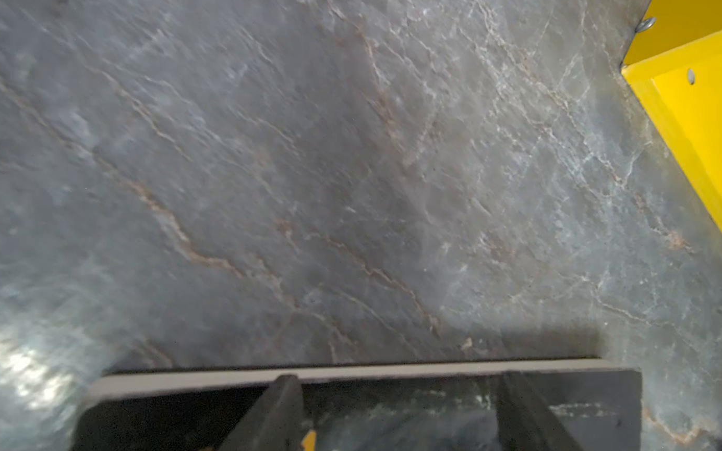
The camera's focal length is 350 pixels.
What distance separates the spot at (285, 310) from the camera? Answer: It's 121 mm away.
Of the spot at (404, 134) and the spot at (79, 131), which sits deeper in the scene? Answer: The spot at (404, 134), by depth.
What depth does the camera see the spot at (13, 85) at? Answer: I'd say 95 mm.
I need to know which of the spot at (251, 322) and the spot at (412, 112) is farther from the camera. Answer: That's the spot at (412, 112).
For this image, determine the depth of the spot at (294, 27). Answer: Approximately 120 mm.
what is distance between the spot at (13, 85) and the spot at (285, 310) Answer: About 90 mm apart.
